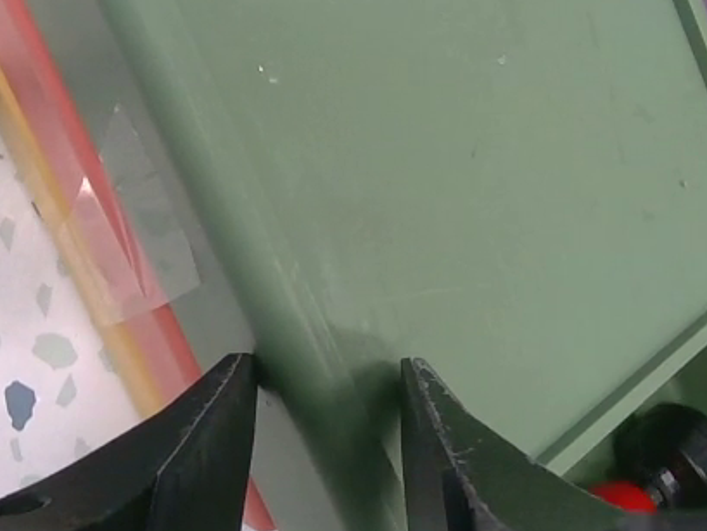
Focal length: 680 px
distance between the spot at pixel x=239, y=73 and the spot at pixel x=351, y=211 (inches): 1.5
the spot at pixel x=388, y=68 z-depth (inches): 6.1
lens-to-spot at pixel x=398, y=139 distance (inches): 6.1
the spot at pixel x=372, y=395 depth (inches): 5.7
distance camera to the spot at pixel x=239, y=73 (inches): 5.4
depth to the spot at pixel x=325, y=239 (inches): 5.6
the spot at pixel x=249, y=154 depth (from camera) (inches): 5.4
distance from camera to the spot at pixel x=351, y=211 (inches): 5.8
